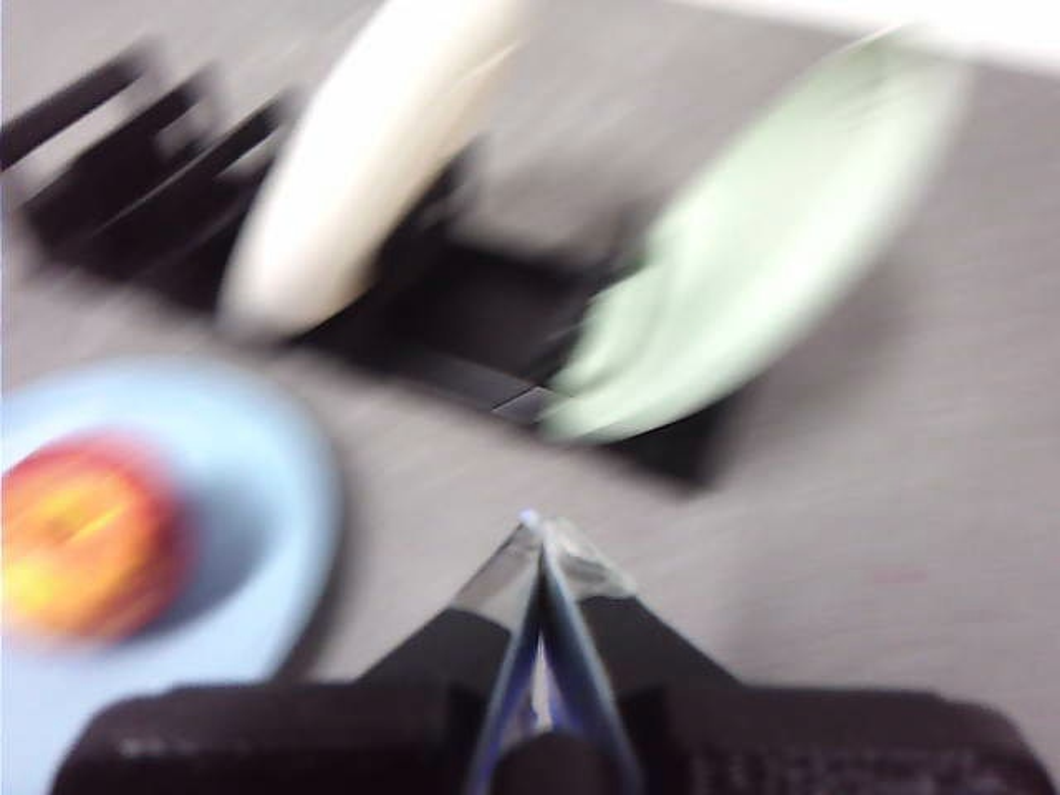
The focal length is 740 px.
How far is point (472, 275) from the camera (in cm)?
43.6
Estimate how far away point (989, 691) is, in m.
0.295
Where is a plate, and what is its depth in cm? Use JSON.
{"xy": [284, 499], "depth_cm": 33.0}
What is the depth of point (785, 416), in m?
0.380
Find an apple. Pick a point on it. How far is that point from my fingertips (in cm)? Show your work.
Where the fingertips would meet: pixel (542, 539), depth ~ 13.4 cm
Apple: pixel (81, 534), depth ~ 25.9 cm
Ahead = object depth - fingertip depth = 25.9 - 13.4 = 12.5 cm
Right of the fingertips ~ -15.9 cm
Down from the fingertips ~ 2.2 cm
Distance = sqrt(ahead**2 + right**2 + down**2) = sqrt(12.5**2 + (-15.9)**2 + 2.2**2) = 20.3 cm
